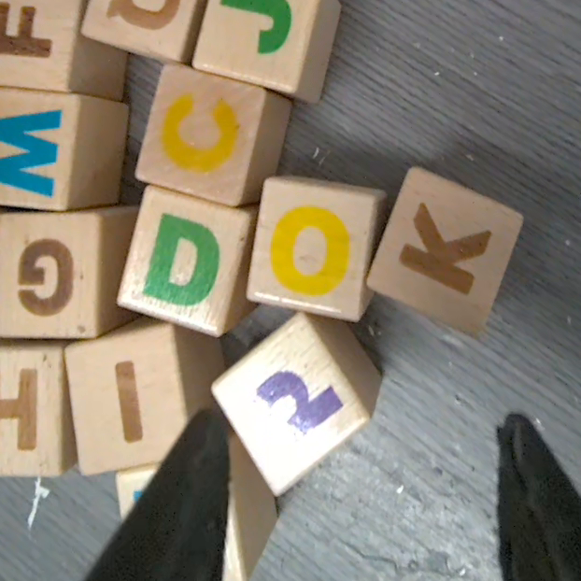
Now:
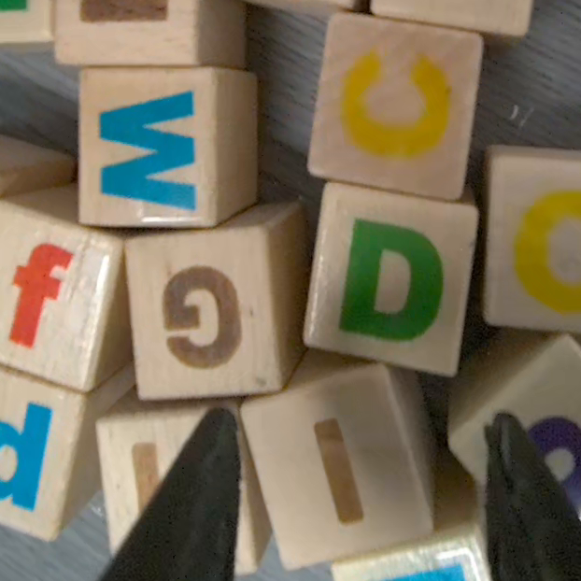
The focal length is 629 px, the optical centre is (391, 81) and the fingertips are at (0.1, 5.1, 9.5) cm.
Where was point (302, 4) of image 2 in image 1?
[148, 55]
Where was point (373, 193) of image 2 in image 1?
[177, 196]
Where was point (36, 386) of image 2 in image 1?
out of view
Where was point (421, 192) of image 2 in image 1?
[211, 198]
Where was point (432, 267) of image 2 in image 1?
[213, 254]
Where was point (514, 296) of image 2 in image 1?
[267, 280]
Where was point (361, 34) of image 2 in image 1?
[183, 80]
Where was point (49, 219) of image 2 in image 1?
out of view
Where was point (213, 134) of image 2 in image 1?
[72, 142]
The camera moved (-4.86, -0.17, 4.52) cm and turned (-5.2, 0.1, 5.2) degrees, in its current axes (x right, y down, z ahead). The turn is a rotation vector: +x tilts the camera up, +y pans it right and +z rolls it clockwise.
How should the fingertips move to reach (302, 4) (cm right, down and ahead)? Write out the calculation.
Match in image 1: (148, 55)
Lens distortion: small
With the camera's turn undone = (148, 55) rotated by (5.2, -0.1, -5.2) degrees = (141, 20)
Parallax in x = 141 − 302 = -161 px
Pixels from centre = 141 − 391 = -250 px
Depth = (focal length × move right − pixels from centre × move ahead) ÷ parallax = (629 × (-4.86) − (-250) × 4.52) ÷ (-161) = (-3056.94 − (-1130)) ÷ (-161) = -1926.94 ÷ (-161) = 12.0 cm
Right of the camera = (x − centre x) × depth ÷ focal length = (302 − 391) × 12.0 ÷ 629 = -1.7 cm
Down from the camera = (y − centre y) × depth ÷ focal length = (4 − 81) × 12.0 ÷ 629 = -1.5 cm
Offset = (right, down, depth) − fingertips = (-1.7, -1.5, 12.0) − (0.1, 5.1, 9.5) = (-1.8, -6.6, 2.5) cm
Would closing now pinch that exact spot? no
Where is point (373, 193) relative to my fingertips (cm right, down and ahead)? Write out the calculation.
Match in image 1: (177, 196)
Lens distortion: small
With the camera's turn undone = (177, 196) rotated by (5.2, -0.1, -5.2) degrees = (187, 157)
Parallax in x = 187 − 373 = -186 px
Pixels from centre = 187 − 391 = -204 px
Depth = (focal length × move right − pixels from centre × move ahead) ÷ parallax = (629 × (-4.86) − (-204) × 4.52) ÷ (-186) = (-3056.94 − (-922.08)) ÷ (-186) = -2134.86 ÷ (-186) = 11.5 cm
Right of the camera ≈ -0.3 cm
Down from the camera ≈ 1.9 cm
Offset = (right, down, depth) − fingertips = (-0.3, 1.9, 11.5) − (0.1, 5.1, 9.5) = (-0.4, -3.2, 2.0) cm
Would closing now pinch that exact spot? no
